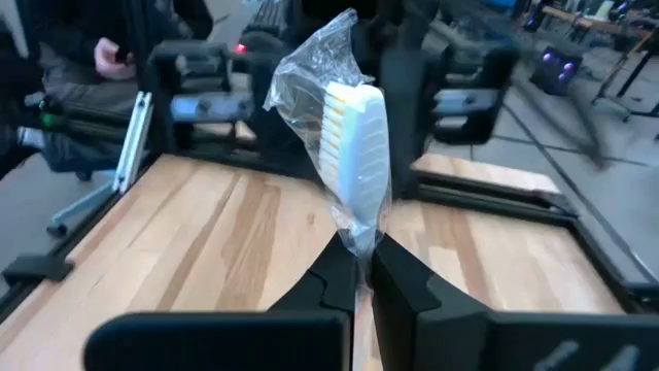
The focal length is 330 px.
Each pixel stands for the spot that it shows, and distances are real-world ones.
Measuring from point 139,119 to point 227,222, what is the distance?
0.208m

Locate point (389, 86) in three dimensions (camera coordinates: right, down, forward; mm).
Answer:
(26, -43, 144)

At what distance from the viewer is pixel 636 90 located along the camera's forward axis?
4.273m

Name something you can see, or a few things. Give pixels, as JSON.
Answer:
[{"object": "clear wrapper", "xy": [355, 139]}]

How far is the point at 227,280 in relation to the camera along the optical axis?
1.286 ft

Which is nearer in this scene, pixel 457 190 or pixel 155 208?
pixel 155 208

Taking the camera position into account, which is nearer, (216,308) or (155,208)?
(216,308)

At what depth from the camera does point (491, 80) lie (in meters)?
0.180

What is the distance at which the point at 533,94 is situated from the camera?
13.681 feet

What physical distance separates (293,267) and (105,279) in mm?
211

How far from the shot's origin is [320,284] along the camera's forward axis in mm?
68

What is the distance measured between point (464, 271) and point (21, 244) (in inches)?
63.70

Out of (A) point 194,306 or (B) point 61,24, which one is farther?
(B) point 61,24

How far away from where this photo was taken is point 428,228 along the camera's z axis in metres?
0.528

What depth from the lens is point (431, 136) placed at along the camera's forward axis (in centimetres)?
19.6

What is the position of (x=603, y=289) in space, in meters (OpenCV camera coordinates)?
(0.400, 0.149, 0.484)

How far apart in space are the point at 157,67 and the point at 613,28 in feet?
19.235

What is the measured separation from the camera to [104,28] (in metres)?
1.050
